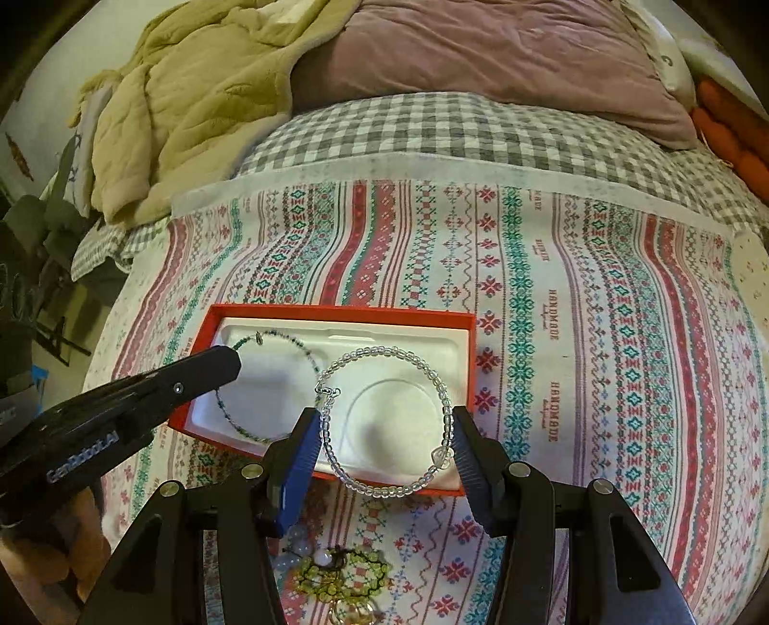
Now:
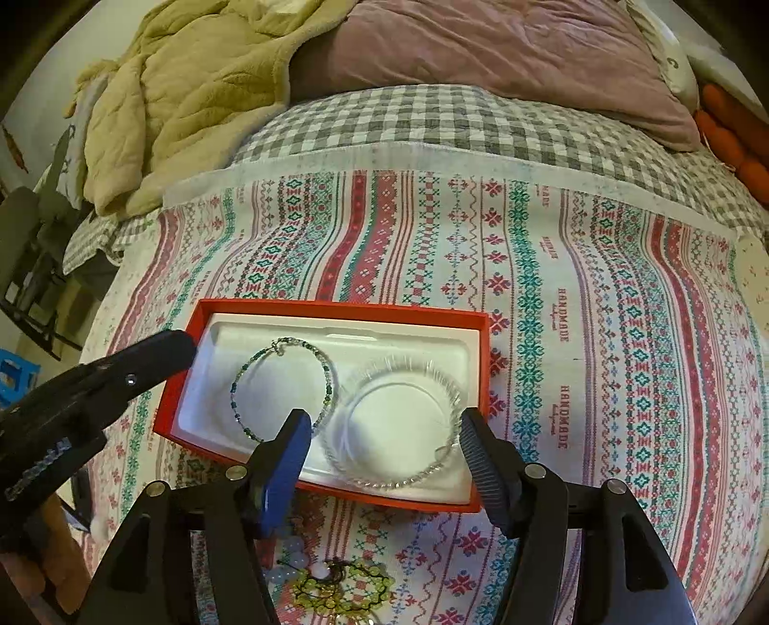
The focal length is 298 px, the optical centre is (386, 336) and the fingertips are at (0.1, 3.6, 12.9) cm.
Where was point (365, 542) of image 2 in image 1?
[365, 530]
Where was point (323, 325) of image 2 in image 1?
[325, 327]
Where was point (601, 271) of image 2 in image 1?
[591, 272]
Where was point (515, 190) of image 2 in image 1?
[508, 195]
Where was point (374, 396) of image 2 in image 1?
[373, 392]
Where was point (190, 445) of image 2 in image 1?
[204, 439]
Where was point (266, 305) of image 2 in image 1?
[273, 309]
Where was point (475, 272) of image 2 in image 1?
[469, 276]
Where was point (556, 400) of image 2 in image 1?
[546, 396]
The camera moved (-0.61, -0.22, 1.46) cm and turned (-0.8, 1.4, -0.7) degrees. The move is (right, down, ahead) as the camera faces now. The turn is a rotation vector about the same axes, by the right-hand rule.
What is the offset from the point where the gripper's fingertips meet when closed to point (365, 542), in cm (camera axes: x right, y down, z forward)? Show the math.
Same point in image 1: (365, 530)
Lens distortion: too large to triangulate
Depth ≈ 14.5 cm
Right of the camera ≈ -1.3 cm
Down from the camera ≈ 12.2 cm
From the fingertips = (right, down, depth) − fingertips = (-1.3, 12.2, 14.5) − (0.1, 3.6, 12.9) = (-1.4, 8.6, 1.6) cm
Between the fingers? no
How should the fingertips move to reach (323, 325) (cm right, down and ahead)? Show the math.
Same point in image 1: (325, 327)
Lens distortion: small
Corrected for the turn = (325, 327) rotated by (0.8, -1.4, 0.7) degrees = (317, 322)
Parallax in x = 317 − 323 = -6 px, too small to triangulate
Depth ≈ 16.7 cm
Right of the camera = (x − centre x) × depth / focal length = (323 − 386) × 16.7 / 298 = -3.5 cm
Down from the camera = (y − centre y) × depth / focal length = (325 − 336) × 16.7 / 298 = -0.6 cm
From the fingertips = (right, down, depth) − fingertips = (-3.5, -0.6, 16.7) − (0.1, 3.6, 12.9) = (-3.6, -4.2, 3.8) cm
Between the fingers? no
